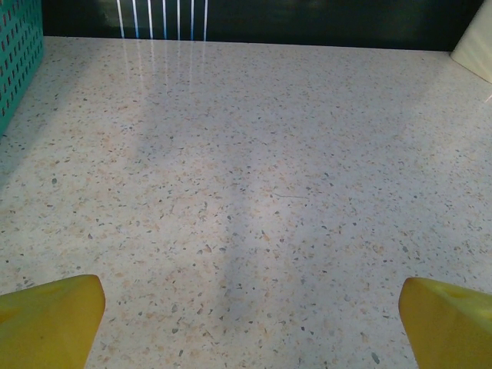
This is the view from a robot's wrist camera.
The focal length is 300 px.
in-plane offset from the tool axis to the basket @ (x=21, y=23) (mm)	192 to the left and 80 up
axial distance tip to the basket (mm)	209
